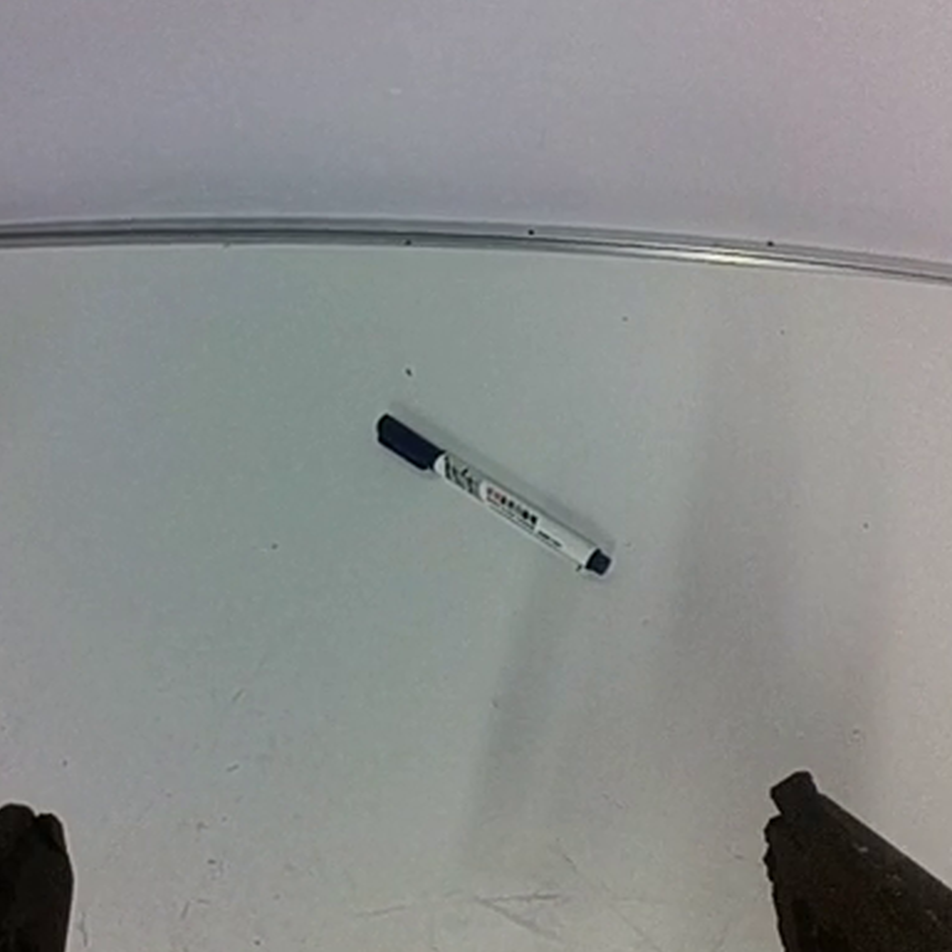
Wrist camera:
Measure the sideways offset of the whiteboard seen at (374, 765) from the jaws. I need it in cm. left 1.7cm
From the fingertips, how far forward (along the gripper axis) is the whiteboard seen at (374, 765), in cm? 18.8cm
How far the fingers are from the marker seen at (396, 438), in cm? 34.6cm
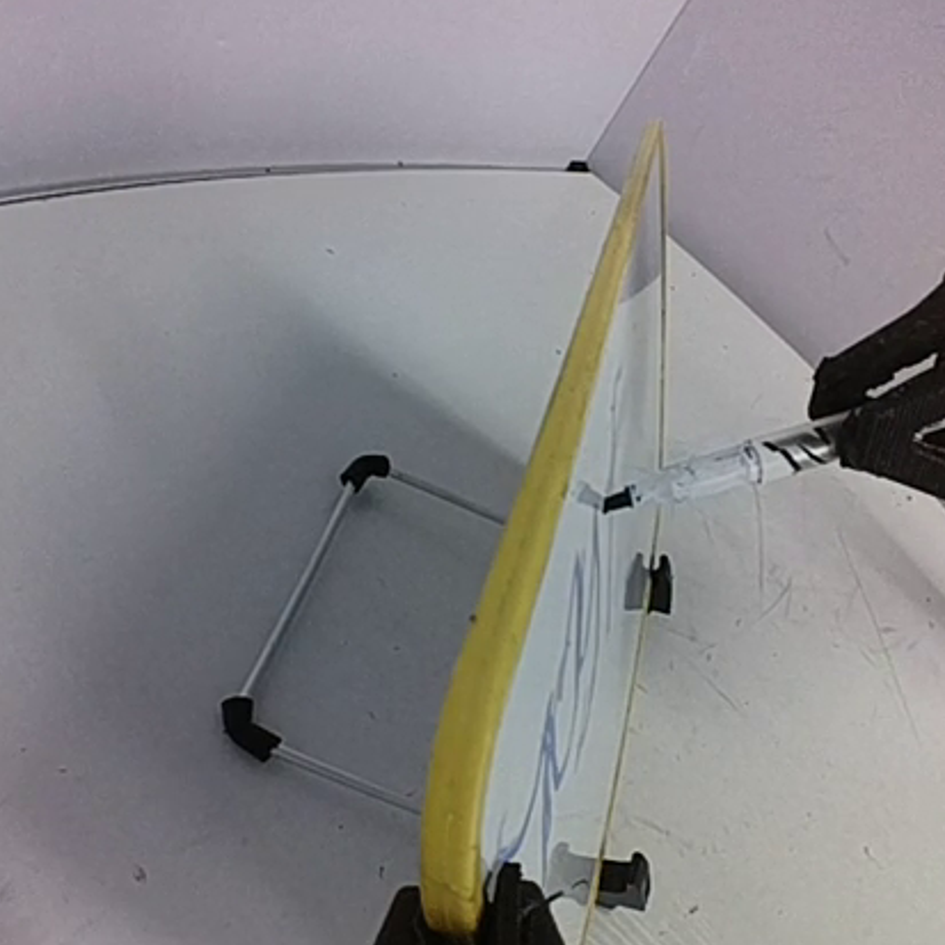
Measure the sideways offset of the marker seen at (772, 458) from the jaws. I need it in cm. right 6.5cm
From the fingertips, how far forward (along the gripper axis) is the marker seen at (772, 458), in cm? 9.2cm
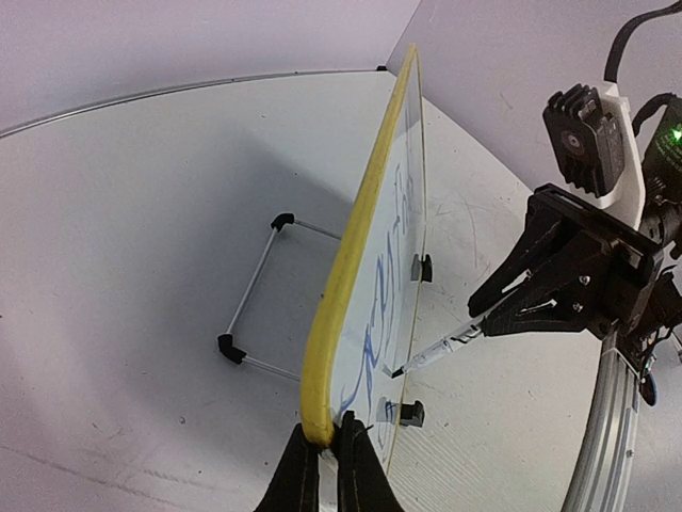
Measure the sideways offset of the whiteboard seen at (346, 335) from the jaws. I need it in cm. right 0.3cm
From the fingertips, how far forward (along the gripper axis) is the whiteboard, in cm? 0.5cm
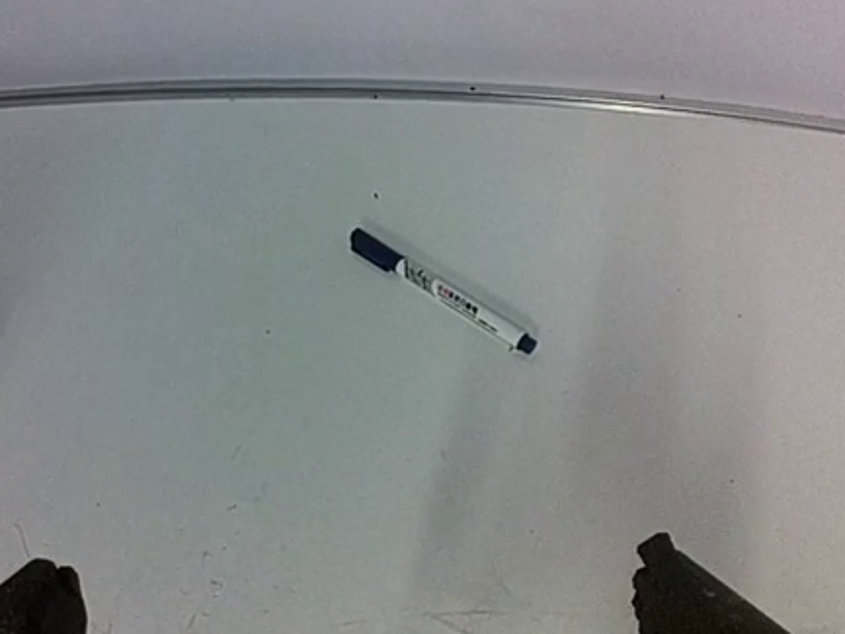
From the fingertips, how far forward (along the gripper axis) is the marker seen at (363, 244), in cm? 33.3cm
